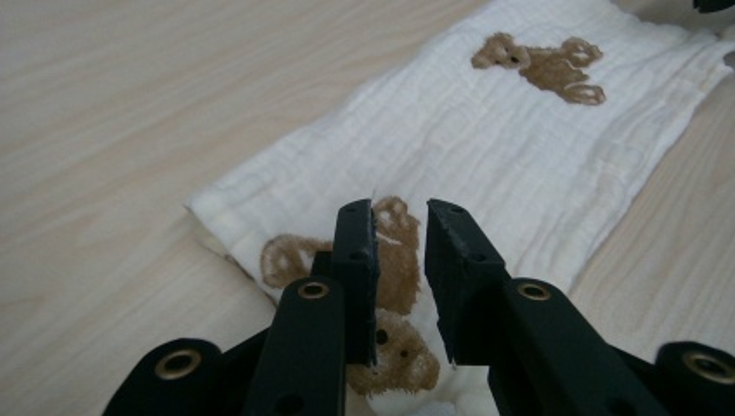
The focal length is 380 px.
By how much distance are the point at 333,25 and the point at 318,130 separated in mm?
93

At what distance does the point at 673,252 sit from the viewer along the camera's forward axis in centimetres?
16.6

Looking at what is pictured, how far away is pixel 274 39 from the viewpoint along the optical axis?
0.231 m

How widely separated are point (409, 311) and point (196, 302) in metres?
0.081

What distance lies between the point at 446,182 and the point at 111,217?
0.491ft

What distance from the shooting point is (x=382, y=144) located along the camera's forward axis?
19.0 centimetres

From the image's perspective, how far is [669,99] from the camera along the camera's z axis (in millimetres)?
220

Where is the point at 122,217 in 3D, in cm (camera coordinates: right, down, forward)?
(-10.5, 0.4, 16.1)

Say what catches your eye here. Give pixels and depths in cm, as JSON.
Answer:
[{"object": "cloth", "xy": [486, 146], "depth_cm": 19.3}]

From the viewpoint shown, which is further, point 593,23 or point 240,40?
point 593,23

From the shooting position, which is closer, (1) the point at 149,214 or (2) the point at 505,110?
(1) the point at 149,214

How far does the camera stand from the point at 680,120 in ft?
0.694

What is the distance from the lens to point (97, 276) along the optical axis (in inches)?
5.77

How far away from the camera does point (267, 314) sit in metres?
0.142

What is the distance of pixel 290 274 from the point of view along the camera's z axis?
0.150m

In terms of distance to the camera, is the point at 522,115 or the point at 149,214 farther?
the point at 522,115

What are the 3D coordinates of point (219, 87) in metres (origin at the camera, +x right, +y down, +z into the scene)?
(-0.080, -0.066, 0.205)

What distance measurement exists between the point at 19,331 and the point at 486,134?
0.215 meters
